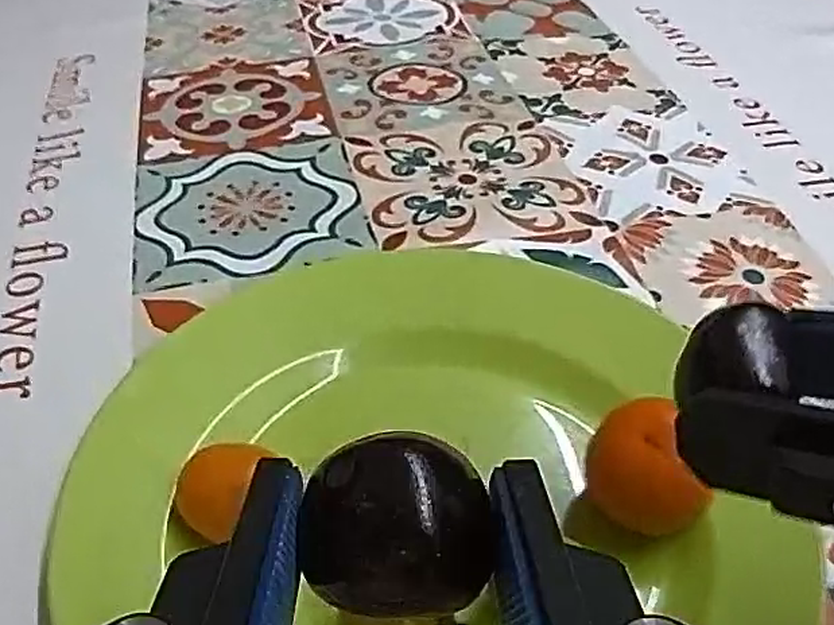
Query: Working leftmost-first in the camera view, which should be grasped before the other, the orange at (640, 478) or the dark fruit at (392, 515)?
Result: the dark fruit
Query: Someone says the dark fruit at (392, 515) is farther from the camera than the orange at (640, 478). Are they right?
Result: no
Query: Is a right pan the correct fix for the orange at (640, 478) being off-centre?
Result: yes
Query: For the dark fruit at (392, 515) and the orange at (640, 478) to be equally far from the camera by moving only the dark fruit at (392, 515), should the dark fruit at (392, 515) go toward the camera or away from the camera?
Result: away from the camera
